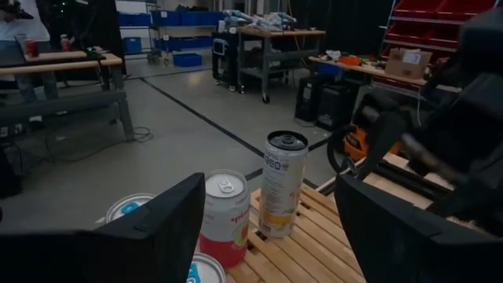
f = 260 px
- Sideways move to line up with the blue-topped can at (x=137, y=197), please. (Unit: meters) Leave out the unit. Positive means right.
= -0.126
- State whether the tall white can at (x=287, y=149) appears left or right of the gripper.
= right
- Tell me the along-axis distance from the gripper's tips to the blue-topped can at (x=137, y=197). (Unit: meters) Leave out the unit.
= 0.123
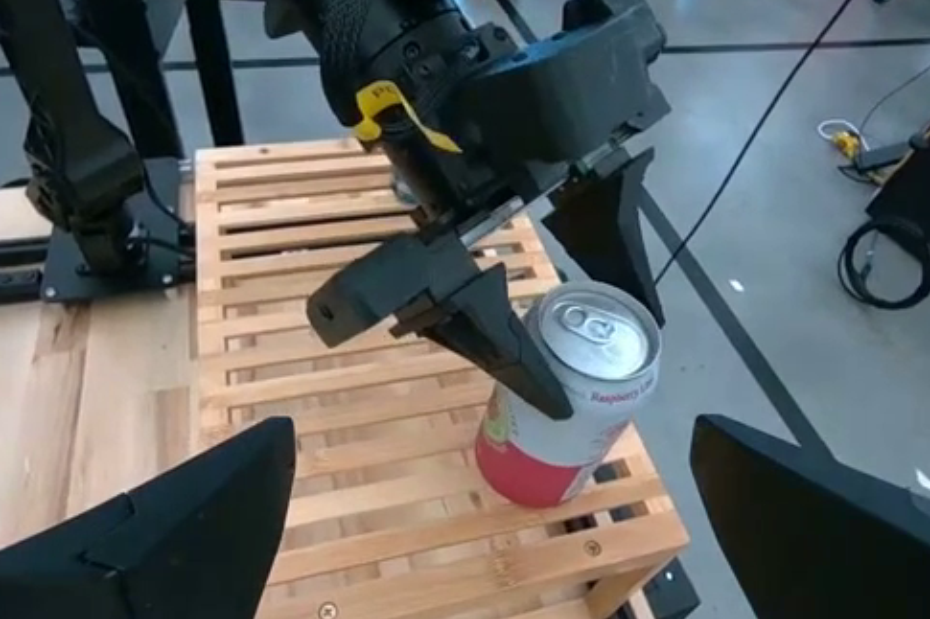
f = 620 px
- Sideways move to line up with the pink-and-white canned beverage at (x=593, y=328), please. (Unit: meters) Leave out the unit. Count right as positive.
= 0.055
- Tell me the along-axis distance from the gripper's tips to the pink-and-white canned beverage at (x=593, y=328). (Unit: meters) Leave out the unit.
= 0.159
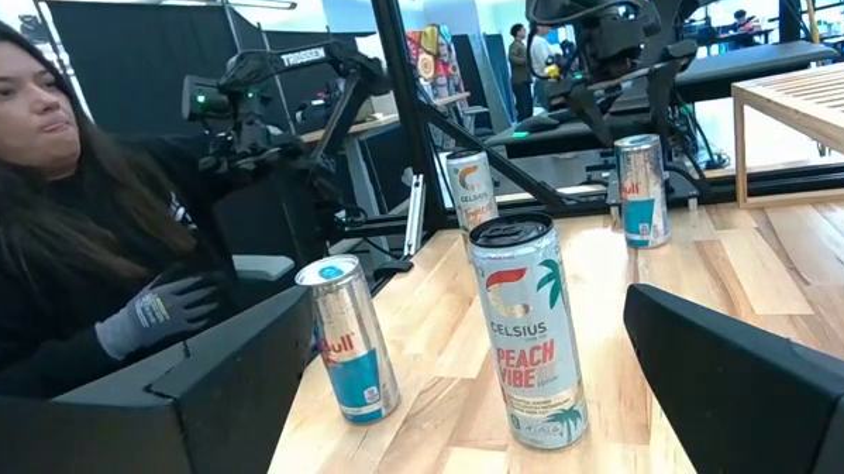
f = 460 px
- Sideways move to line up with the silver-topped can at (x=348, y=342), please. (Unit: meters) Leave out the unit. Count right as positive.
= -0.077
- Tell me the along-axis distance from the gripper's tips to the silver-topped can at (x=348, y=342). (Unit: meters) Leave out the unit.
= 0.210
